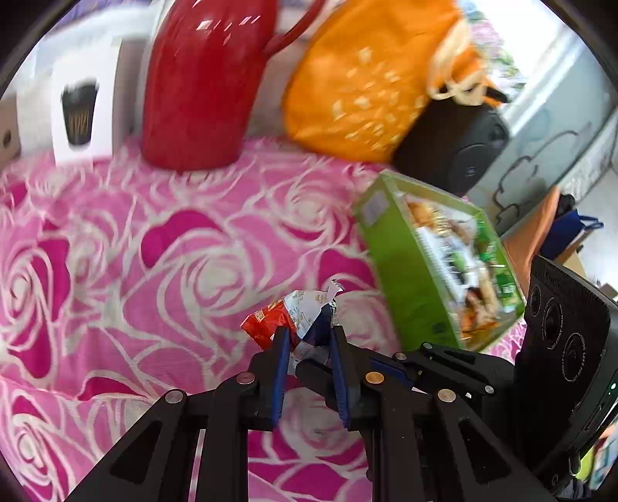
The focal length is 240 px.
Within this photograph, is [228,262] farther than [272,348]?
Yes

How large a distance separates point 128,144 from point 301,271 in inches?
10.81

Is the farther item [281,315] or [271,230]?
[271,230]

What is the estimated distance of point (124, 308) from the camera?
0.126 m

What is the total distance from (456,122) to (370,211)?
9.13 inches

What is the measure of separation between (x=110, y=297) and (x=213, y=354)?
0.284 feet

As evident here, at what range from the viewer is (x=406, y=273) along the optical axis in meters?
0.211

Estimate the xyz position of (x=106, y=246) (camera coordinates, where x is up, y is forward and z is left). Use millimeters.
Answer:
(19, 136, 161)

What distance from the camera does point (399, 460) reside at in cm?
4.3

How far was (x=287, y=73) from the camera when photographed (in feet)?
0.835

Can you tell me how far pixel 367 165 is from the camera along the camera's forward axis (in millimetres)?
356

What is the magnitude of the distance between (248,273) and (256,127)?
0.856 feet

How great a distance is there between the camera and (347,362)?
0.089m

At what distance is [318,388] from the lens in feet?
0.371

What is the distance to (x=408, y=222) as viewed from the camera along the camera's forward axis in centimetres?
20.5

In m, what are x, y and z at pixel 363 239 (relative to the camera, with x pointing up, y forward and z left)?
(0.036, 0.267, -0.061)

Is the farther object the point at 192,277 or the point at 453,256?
the point at 453,256
